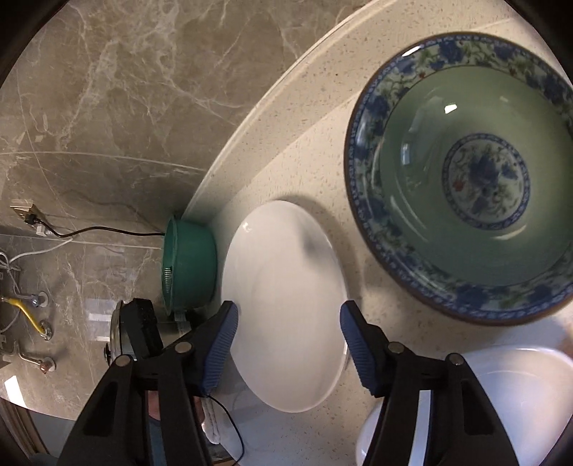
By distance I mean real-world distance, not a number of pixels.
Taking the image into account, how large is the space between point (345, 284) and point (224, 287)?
0.205 m

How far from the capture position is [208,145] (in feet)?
0.818

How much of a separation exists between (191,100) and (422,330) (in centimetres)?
28.4

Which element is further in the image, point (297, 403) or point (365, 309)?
point (297, 403)

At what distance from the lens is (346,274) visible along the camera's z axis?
0.172 m

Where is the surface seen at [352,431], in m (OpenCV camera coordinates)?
(0.061, 0.167, 0.143)

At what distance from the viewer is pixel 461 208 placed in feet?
0.307

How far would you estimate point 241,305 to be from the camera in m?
0.299

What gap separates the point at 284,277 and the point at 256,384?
14.8 cm

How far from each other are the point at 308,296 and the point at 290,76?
0.681ft

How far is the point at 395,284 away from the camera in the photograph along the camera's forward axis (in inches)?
5.43

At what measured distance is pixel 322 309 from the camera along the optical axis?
185mm

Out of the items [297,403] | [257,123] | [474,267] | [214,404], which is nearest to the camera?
[474,267]

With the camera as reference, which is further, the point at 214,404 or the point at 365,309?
the point at 214,404

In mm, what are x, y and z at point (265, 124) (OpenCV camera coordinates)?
(-23, -137, 216)

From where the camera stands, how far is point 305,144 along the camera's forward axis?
0.219m

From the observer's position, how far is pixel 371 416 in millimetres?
132

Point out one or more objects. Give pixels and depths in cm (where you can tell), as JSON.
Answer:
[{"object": "patterned bowl", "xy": [465, 172], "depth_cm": 8.9}, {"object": "wall", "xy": [107, 89]}]
